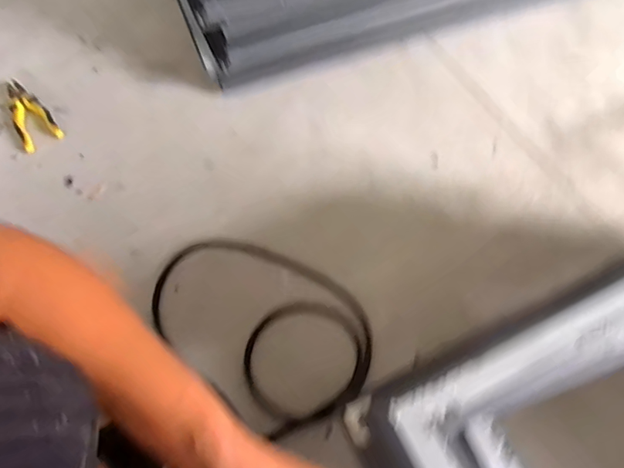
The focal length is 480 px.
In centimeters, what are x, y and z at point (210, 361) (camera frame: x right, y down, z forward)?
(-13.9, 17.4, 65.4)

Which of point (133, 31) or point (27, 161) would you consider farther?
point (133, 31)

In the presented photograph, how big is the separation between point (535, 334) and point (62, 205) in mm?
734

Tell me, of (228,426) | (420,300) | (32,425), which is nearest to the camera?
(32,425)

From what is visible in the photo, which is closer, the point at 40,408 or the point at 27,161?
the point at 40,408

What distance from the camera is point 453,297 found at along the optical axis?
0.67 m

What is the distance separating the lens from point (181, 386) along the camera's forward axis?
30.5cm

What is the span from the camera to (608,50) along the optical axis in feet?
3.02

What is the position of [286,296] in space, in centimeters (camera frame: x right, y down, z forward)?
(-3.6, 8.9, 68.5)

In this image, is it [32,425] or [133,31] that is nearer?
[32,425]

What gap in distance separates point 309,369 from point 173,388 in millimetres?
348

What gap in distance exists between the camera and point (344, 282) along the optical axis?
0.73 metres

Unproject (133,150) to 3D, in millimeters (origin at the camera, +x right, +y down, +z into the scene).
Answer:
(-302, -142, 810)

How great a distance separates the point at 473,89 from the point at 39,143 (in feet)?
2.58

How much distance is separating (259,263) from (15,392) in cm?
50.5

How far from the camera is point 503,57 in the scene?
36.07 inches

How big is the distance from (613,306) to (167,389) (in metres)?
0.37

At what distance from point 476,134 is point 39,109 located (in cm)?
78.0

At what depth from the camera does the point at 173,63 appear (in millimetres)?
1008

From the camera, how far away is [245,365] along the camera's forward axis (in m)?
0.65

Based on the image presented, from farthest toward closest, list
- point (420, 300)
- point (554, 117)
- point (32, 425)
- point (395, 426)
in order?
1. point (554, 117)
2. point (420, 300)
3. point (395, 426)
4. point (32, 425)

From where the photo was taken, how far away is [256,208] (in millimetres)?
794

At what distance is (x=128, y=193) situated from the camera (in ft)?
2.60
